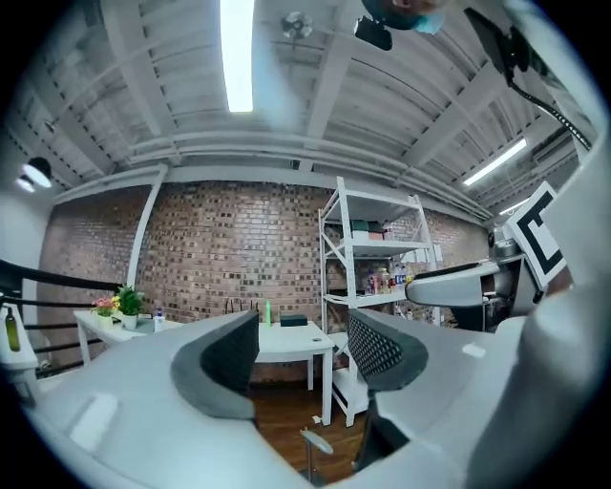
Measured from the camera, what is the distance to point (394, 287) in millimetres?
1145

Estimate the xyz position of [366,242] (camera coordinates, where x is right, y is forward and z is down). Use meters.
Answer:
(0.447, 1.008, 0.008)

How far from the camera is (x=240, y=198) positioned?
5.102ft

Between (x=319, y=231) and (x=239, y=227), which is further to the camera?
(x=319, y=231)

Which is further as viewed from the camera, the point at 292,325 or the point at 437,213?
the point at 437,213

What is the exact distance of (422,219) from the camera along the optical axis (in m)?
1.220

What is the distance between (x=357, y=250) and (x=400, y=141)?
1778mm

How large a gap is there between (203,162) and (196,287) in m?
1.623

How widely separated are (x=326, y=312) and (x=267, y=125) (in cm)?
226.6

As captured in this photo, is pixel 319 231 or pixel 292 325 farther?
pixel 319 231

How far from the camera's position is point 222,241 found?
1.390m

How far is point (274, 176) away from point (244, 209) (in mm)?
585

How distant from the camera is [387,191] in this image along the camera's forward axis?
2096mm

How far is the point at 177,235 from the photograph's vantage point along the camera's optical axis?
128.6 cm

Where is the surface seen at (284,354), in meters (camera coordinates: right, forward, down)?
(-0.127, 0.725, 0.683)

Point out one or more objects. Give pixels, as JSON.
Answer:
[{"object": "dustpan handle", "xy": [316, 443]}]

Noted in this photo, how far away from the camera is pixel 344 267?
1.571 metres

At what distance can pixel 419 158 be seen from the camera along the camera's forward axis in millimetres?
1500
